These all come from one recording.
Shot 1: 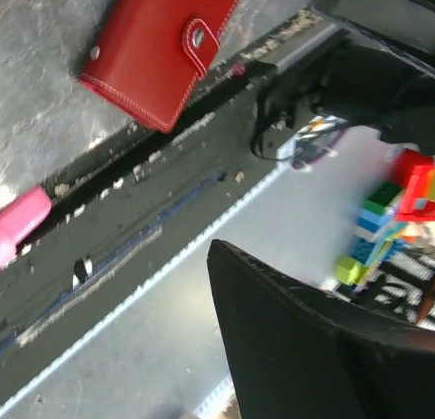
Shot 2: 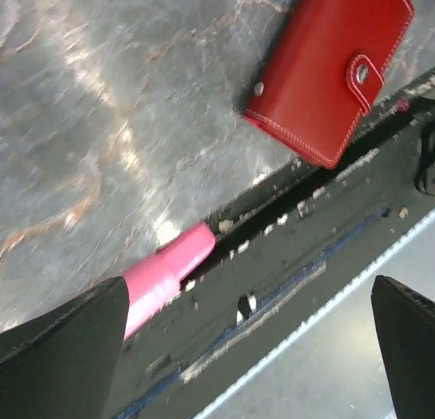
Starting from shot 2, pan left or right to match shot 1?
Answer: Right.
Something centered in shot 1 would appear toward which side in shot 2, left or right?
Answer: Right.
